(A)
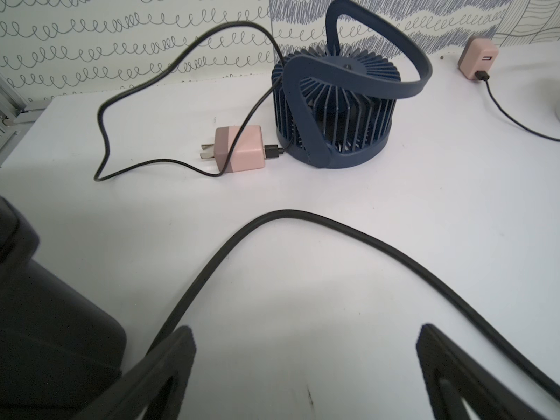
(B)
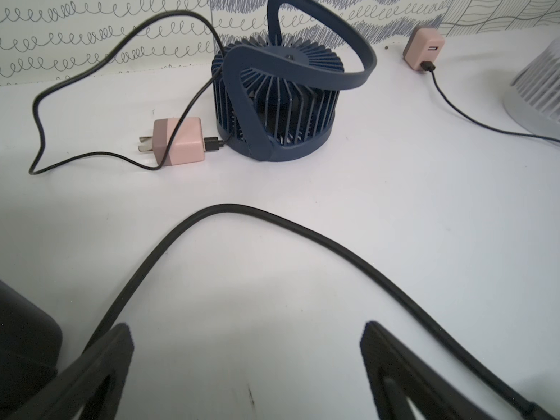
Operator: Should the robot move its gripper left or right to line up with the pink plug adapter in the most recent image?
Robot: right
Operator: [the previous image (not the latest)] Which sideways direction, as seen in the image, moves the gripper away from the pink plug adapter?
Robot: left
